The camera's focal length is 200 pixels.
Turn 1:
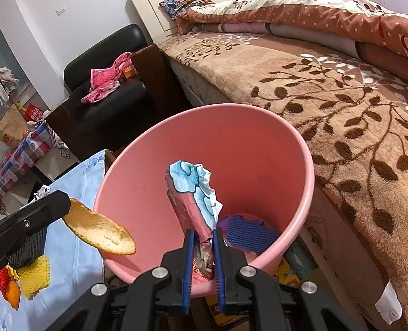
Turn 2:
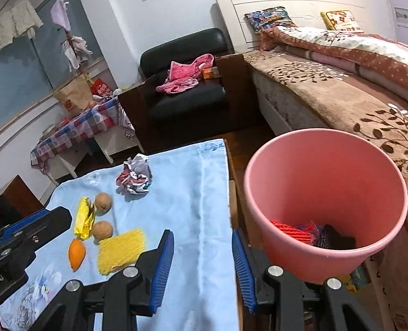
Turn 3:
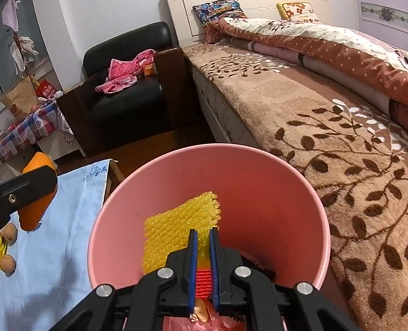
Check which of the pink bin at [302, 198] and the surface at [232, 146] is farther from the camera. The surface at [232, 146]
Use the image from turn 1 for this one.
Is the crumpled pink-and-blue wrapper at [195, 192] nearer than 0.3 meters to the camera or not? Yes
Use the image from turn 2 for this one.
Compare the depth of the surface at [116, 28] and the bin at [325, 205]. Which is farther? The surface at [116, 28]
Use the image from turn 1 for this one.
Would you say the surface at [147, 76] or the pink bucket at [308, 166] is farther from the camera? The surface at [147, 76]
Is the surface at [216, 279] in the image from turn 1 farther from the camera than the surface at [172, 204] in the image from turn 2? No
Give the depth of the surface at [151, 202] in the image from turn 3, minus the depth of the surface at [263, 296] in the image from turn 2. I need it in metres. 0.180 meters
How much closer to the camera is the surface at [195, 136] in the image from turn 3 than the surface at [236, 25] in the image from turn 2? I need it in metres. 0.191 meters
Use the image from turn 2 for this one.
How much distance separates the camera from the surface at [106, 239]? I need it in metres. ~0.263 meters
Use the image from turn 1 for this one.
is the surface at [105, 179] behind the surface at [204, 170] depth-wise Yes
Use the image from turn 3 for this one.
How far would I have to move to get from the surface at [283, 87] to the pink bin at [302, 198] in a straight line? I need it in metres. ~0.309 meters
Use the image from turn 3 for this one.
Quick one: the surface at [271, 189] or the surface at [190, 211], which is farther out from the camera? The surface at [271, 189]
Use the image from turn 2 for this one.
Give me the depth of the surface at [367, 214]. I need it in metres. ~0.241 meters
